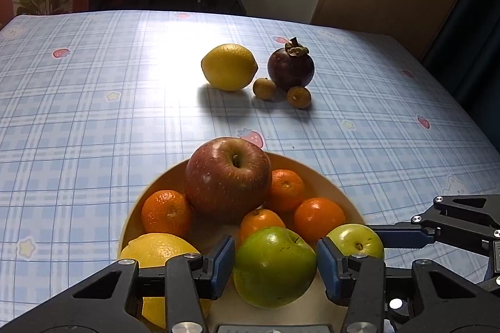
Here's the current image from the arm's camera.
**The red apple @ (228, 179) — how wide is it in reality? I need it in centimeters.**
6.1 cm

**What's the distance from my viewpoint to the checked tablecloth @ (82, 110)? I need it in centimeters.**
26.3 cm

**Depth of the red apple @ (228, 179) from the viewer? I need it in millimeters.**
191 mm

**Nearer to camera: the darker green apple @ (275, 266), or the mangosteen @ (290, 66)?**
The darker green apple

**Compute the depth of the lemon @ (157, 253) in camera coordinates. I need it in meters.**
0.153 m

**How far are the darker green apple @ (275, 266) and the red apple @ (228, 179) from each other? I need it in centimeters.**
7.6 cm

